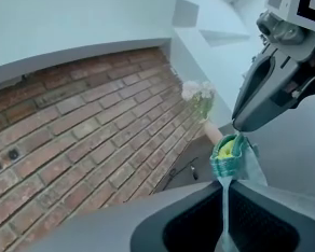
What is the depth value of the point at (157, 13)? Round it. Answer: roughly 106 centimetres
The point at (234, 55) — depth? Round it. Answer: roughly 249 centimetres
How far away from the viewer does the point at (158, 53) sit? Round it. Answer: roughly 118 centimetres
